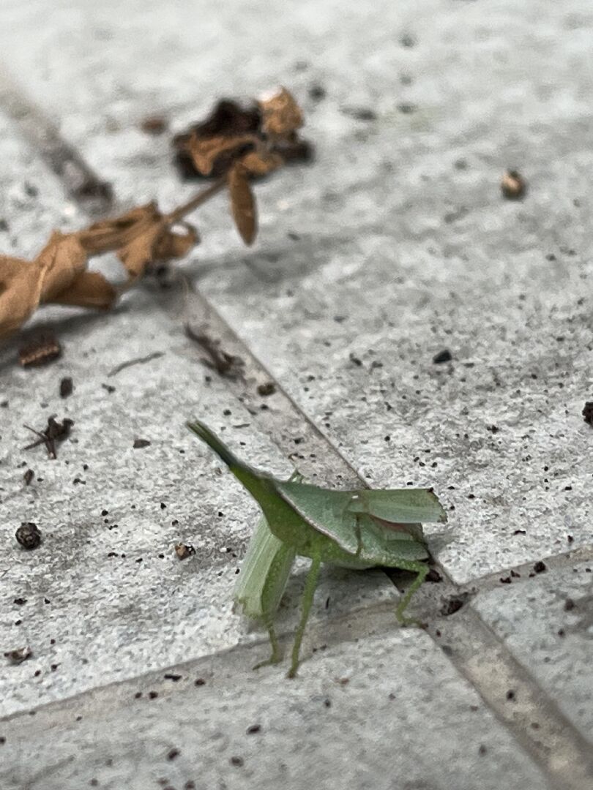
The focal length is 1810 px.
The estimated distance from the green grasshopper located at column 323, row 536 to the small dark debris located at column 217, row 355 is 6.0 centimeters.
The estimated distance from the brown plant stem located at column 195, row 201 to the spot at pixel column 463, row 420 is 6.7 centimeters.
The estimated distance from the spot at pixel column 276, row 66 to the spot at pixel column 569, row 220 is 8.8 centimeters.
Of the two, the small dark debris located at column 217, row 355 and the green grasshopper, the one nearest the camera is the green grasshopper.
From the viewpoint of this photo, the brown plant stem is 27.5 centimeters away.
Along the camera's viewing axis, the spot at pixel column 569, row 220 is 27.6 centimeters out.
